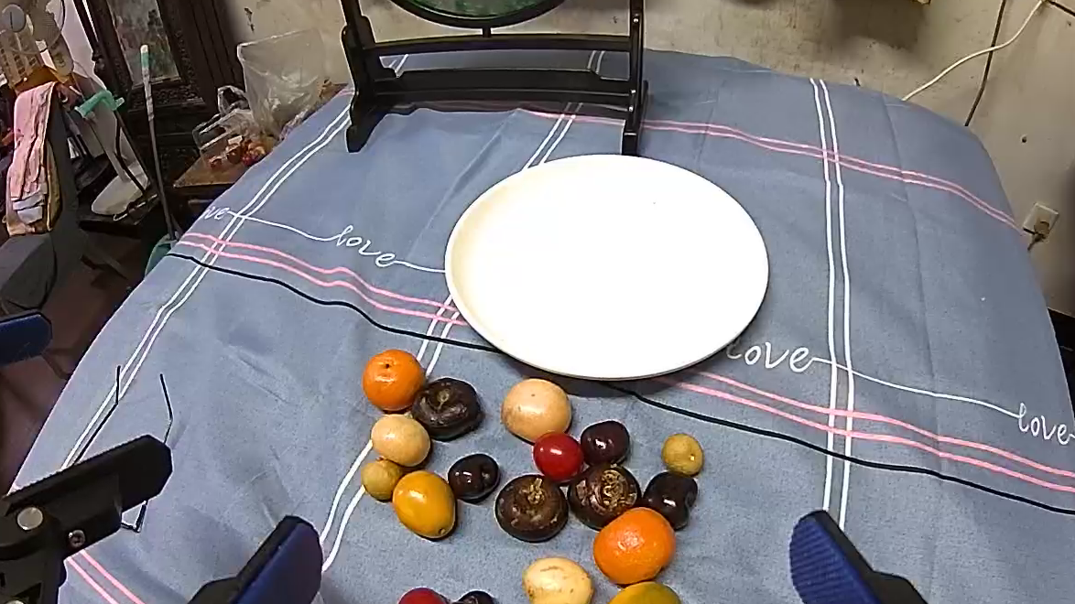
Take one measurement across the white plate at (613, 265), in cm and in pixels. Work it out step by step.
Real span ≈ 25.8 cm
Edges: (445, 267), (767, 267)
Span in the image = 767 − 445 = 322 px
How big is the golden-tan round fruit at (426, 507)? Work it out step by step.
Real span ≈ 4.4 cm
Edges: (409, 473), (441, 537)
Span in the image = √((441 − 409)² + (537 − 473)²) = 72 px
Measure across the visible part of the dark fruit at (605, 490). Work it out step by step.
Real span ≈ 4.2 cm
Edges: (573, 512), (631, 474)
Span in the image = √((631 − 573)² + (512 − 474)²) = 69 px
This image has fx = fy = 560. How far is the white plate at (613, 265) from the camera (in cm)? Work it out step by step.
Distance = focal length × real span / span in the image = 560 × 25.8 / 322 = 44.9 cm
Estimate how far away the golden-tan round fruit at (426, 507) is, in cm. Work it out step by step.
Distance = focal length × real span / span in the image = 560 × 4.4 / 72 = 34.2 cm
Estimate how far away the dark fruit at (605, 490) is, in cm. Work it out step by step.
Distance = focal length × real span / span in the image = 560 × 4.2 / 69 = 34.1 cm
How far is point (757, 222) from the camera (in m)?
0.485
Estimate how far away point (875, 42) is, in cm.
92.2
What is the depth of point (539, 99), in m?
0.620
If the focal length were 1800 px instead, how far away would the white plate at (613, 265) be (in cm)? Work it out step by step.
Distance = focal length × real span / span in the image = 1800 × 25.8 / 322 = 144.2 cm
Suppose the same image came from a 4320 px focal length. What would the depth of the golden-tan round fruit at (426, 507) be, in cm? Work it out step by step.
Distance = focal length × real span / span in the image = 4320 × 4.4 / 72 = 264.0 cm
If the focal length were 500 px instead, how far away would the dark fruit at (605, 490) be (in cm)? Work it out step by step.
Distance = focal length × real span / span in the image = 500 × 4.2 / 69 = 30.4 cm
